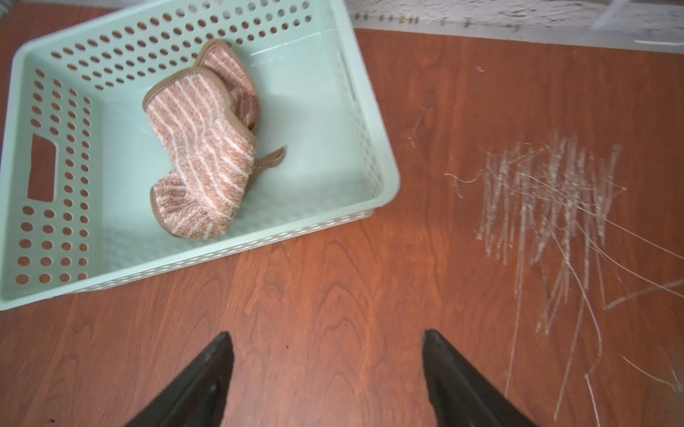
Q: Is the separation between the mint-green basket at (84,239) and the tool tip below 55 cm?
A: yes
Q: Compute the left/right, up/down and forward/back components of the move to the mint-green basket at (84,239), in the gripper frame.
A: left 28.1 cm, then down 5.7 cm, then forward 16.1 cm
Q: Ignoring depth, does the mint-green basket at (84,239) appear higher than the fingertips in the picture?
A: yes
